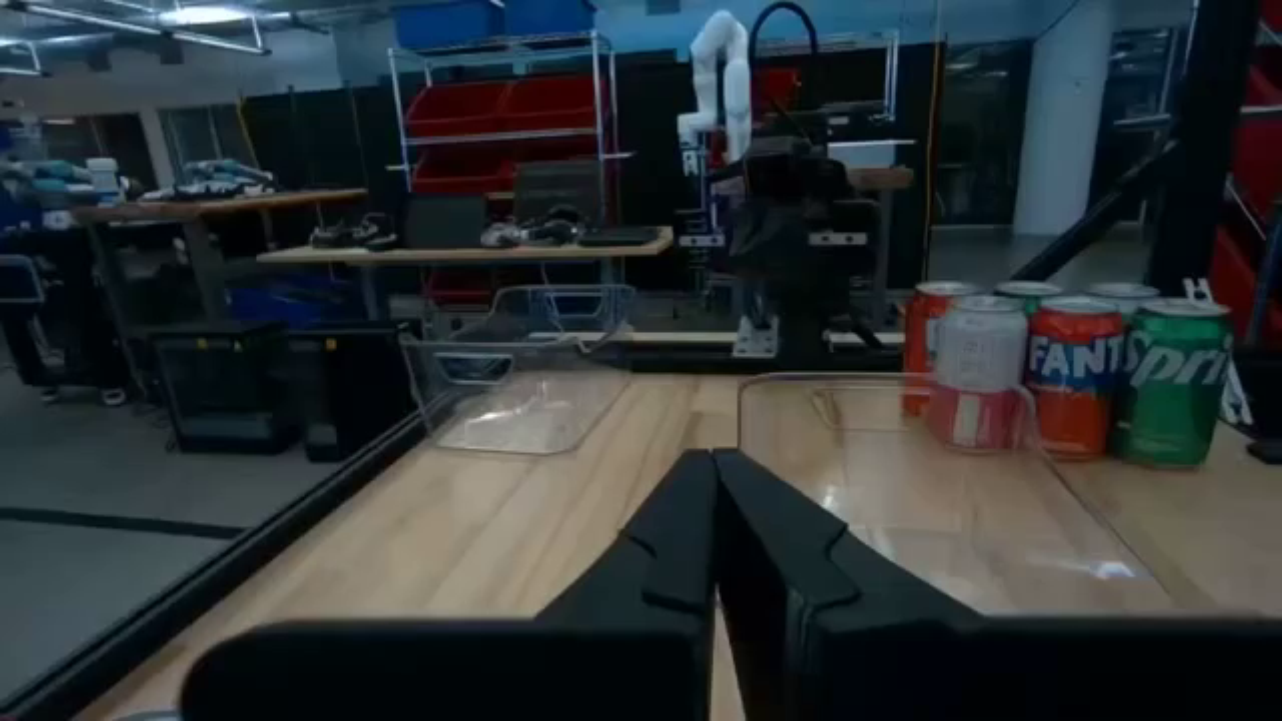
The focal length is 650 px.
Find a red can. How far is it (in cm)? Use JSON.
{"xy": [1074, 327], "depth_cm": 48.2}
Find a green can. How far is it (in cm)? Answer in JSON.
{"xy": [1182, 337], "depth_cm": 46.0}
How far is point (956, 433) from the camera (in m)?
0.551
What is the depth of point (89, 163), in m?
3.268
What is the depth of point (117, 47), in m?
4.385
